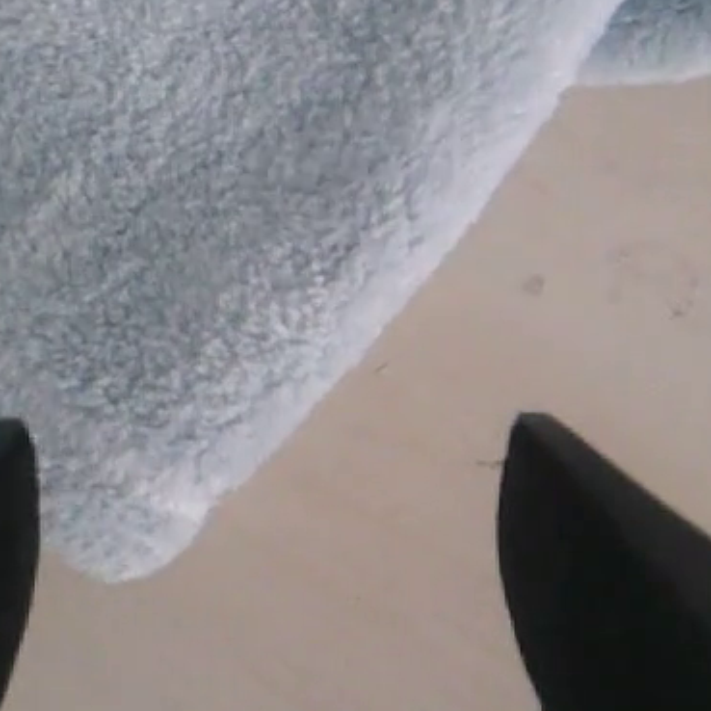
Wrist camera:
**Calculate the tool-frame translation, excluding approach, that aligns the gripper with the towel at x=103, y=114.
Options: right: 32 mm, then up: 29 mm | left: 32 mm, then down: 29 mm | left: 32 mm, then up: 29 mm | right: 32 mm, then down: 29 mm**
left: 32 mm, then up: 29 mm

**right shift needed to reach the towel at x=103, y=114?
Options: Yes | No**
No

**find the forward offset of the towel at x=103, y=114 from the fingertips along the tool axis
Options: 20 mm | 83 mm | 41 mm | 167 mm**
83 mm

